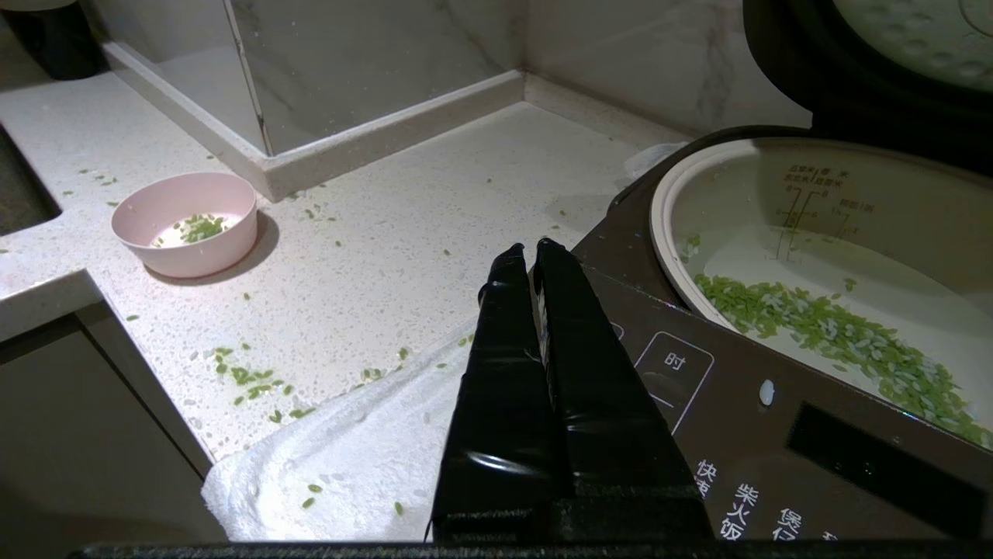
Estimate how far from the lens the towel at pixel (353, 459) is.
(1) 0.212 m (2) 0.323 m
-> (2)
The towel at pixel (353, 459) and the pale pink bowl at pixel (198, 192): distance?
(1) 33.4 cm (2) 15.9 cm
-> (1)
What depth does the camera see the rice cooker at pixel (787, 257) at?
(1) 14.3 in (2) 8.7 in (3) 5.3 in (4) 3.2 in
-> (1)
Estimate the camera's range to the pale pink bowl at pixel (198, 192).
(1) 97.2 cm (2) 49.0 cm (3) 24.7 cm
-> (2)
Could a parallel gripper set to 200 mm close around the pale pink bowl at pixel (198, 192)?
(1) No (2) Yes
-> (2)
